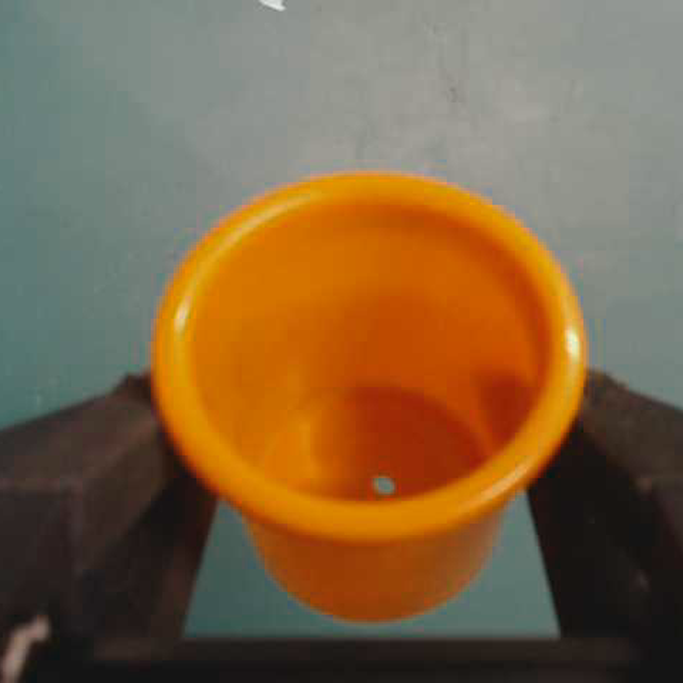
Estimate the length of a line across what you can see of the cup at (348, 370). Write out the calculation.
Real span: about 5.4 cm
Edges: (182, 263), (525, 485)
Span in the image = sqrt((525 - 182)^2 + (485 - 263)^2) = 409 px
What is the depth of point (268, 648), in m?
0.08
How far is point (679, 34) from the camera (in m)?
0.30
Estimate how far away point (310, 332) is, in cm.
14.8
